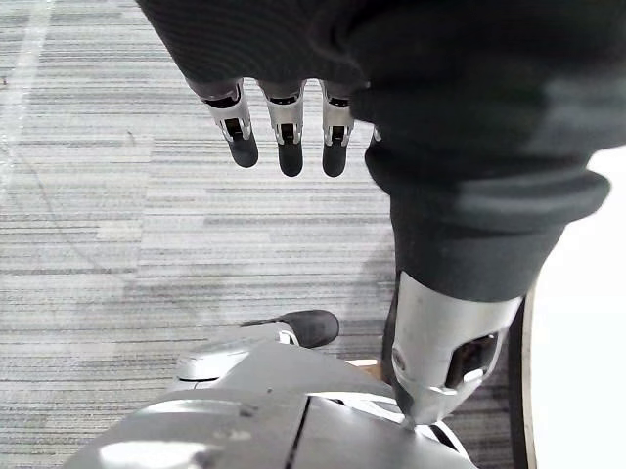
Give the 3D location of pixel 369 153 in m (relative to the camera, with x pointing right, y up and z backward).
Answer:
(0.011, 0.021, -0.070)

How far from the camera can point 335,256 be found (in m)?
0.604

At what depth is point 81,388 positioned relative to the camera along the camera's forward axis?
53.8cm

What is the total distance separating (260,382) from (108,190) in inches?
25.51

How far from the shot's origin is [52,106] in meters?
0.688

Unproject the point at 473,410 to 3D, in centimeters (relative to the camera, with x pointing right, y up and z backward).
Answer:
(30.1, -33.1, -58.6)

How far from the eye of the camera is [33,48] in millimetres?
732

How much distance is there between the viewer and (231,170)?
0.650 meters

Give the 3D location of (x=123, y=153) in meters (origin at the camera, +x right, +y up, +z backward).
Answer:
(-0.436, 0.198, -0.658)

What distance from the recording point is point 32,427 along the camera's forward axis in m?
0.521

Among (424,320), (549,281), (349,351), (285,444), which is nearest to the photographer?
(424,320)

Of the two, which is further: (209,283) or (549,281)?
(209,283)

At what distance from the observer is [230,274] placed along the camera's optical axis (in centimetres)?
59.3

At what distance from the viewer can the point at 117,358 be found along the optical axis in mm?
551

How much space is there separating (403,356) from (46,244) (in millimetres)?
778

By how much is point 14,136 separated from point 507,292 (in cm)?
98.6

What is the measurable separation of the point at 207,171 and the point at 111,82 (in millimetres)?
342

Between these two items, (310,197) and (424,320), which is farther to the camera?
(310,197)

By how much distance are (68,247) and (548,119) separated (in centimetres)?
78.0

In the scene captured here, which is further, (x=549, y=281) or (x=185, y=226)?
(x=185, y=226)

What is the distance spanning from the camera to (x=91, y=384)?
1.772 ft

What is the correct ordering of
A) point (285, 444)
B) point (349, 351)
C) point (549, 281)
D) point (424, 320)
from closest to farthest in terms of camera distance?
point (424, 320) < point (285, 444) < point (549, 281) < point (349, 351)

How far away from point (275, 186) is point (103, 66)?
1.738 feet
